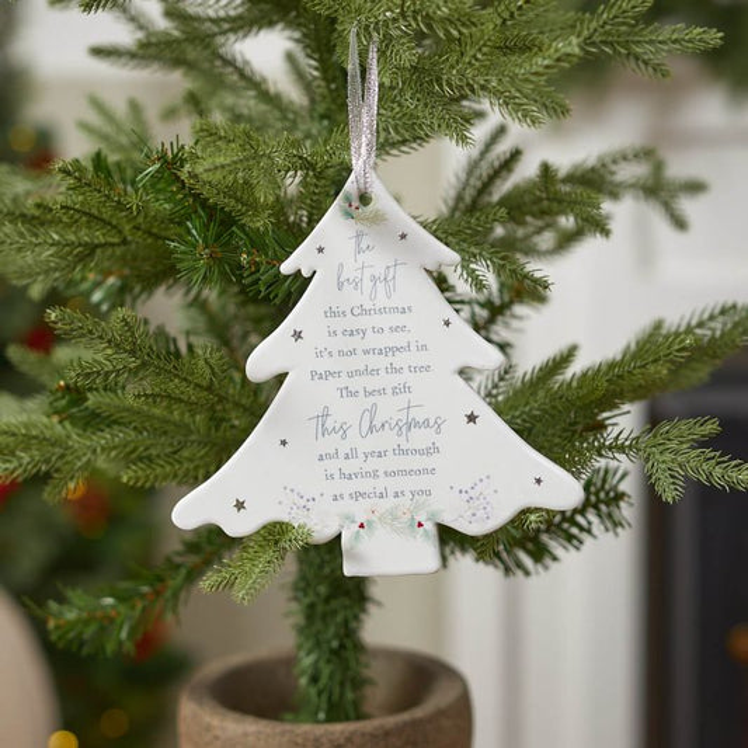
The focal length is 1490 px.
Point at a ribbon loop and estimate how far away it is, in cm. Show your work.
Position in the image: (362, 114)
Edges: (355, 27), (364, 194)
Size in pixels = sqrt((364 - 355)**2 + (194 - 27)**2) = 167 px
Physical size ~ 4.3 cm
Distance = focal length * physical size / size in pixels = 1490 * 4.3 / 167 = 38.4 cm
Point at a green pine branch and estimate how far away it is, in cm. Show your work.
Position in the image: (131, 599)
Edges: (54, 642), (233, 543)
Size in pixels = sqrt((233 - 54)**2 + (642 - 543)**2) = 205 px
Physical size ~ 6.2 cm
Distance = focal length * physical size / size in pixels = 1490 * 6.2 / 205 = 45.1 cm
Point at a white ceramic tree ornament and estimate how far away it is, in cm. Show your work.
Position in the image: (375, 397)
Edges: (354, 35), (388, 570)
Size in pixels = sqrt((388 - 354)**2 + (570 - 35)**2) = 536 px
Physical size ~ 13.7 cm
Distance = focal length * physical size / size in pixels = 1490 * 13.7 / 536 = 38.1 cm
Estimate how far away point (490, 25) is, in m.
0.378
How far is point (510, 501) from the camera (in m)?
0.381
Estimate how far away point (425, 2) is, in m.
0.387
